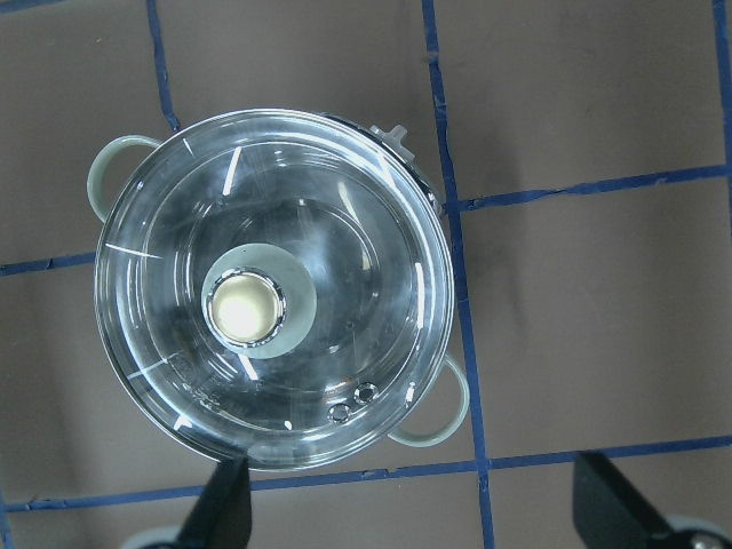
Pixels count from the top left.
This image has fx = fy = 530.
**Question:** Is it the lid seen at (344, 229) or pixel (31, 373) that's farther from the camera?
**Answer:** Pixel (31, 373) is the more distant one.

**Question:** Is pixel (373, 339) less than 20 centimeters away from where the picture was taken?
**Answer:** No.

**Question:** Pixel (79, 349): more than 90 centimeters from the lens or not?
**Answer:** No.

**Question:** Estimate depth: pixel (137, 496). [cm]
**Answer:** 51.8 centimeters from the camera.

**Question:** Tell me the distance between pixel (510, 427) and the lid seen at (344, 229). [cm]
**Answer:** It comes to 25.4 centimeters.

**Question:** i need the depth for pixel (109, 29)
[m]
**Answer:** I'd estimate 0.475 meters.

